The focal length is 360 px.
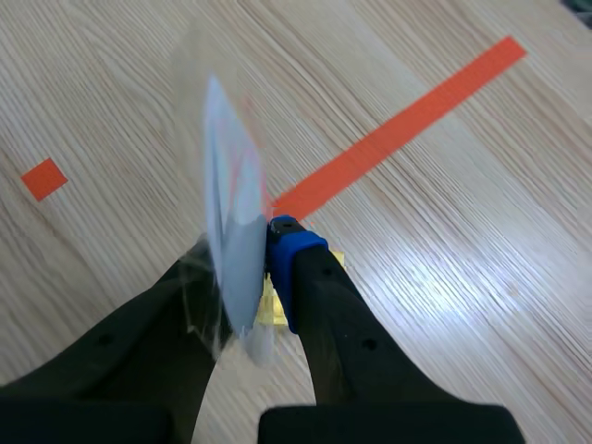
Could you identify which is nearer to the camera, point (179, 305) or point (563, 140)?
point (179, 305)

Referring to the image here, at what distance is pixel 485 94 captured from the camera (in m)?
0.266

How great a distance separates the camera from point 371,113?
0.251 m

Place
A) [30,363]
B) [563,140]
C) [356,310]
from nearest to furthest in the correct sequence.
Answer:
1. [356,310]
2. [30,363]
3. [563,140]

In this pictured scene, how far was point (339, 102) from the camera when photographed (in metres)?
0.250

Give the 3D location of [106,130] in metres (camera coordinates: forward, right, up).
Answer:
(0.226, -0.123, 0.056)

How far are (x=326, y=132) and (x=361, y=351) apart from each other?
0.196 metres

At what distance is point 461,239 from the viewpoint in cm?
23.3

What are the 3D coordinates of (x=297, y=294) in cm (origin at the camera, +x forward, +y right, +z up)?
(10.6, -0.1, -2.2)

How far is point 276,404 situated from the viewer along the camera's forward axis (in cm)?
19.6

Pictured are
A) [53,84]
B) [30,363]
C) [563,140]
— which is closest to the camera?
[30,363]

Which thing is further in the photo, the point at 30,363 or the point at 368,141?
the point at 368,141

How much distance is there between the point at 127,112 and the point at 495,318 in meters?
0.266

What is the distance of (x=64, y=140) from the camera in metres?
0.221

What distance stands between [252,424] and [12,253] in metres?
0.163

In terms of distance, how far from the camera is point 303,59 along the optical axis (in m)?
0.256

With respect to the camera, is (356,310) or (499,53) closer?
(356,310)

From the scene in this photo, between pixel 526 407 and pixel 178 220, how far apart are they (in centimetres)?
23.3

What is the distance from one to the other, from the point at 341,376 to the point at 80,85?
0.255m

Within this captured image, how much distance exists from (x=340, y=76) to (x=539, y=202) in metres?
0.163

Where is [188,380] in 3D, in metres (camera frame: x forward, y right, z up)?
(0.091, -0.029, -0.041)

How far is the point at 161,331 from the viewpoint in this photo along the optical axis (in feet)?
0.251

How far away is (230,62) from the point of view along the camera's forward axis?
0.249m
